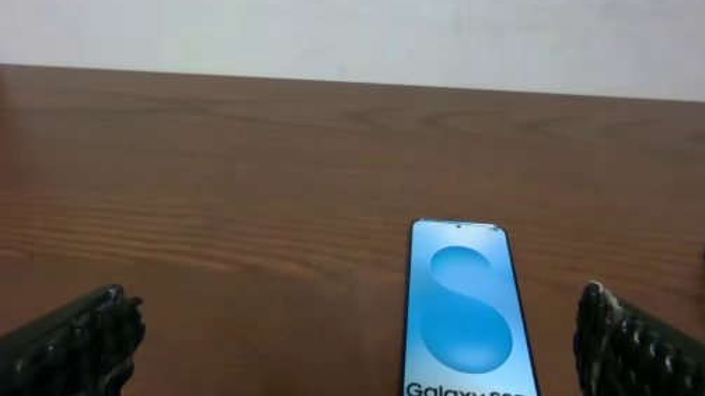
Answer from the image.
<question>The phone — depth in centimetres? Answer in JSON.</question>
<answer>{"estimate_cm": 26.9}</answer>
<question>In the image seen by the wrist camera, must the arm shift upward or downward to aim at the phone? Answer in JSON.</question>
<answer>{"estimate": "down"}</answer>
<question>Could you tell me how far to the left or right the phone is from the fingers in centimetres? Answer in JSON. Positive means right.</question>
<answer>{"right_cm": 6.2}</answer>
